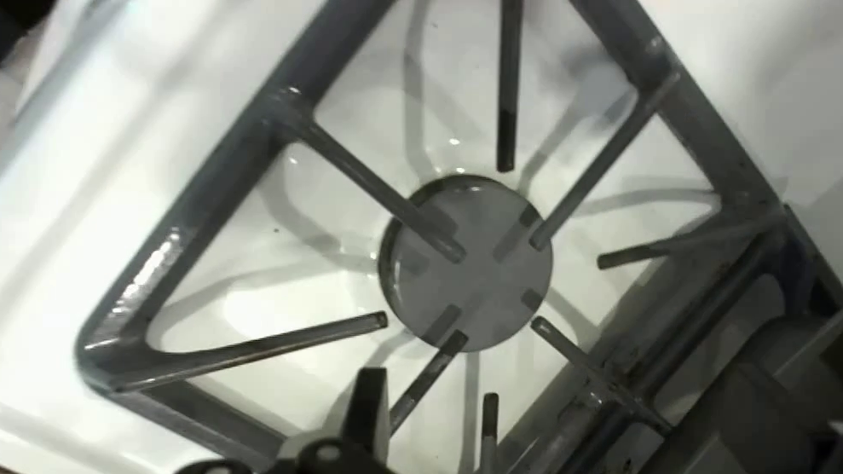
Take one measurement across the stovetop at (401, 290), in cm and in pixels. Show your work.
Physical size ≈ 25.5 cm
Endpoints: (199, 442), (688, 75)
Size in pixels = √((688 − 199)² + (442 − 75)²) = 611 px
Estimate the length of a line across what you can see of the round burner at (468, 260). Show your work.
Physical size ≈ 7.9 cm
Endpoints: (413, 331), (520, 195)
Size in pixels = √((520 − 413)² + (331 − 195)²) = 173 px
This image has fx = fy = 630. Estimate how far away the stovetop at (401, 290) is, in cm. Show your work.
Distance = focal length × physical size / size in pixels = 630 × 25.5 / 611 = 26.3 cm
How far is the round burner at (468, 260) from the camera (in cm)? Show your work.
Distance = focal length × physical size / size in pixels = 630 × 7.9 / 173 = 28.8 cm
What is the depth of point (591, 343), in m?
0.364
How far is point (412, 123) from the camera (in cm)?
28.3
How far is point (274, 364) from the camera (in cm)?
29.9
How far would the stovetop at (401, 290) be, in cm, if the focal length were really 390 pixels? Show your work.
Distance = focal length × physical size / size in pixels = 390 × 25.5 / 611 = 16.3 cm
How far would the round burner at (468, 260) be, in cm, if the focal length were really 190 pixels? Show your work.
Distance = focal length × physical size / size in pixels = 190 × 7.9 / 173 = 8.7 cm
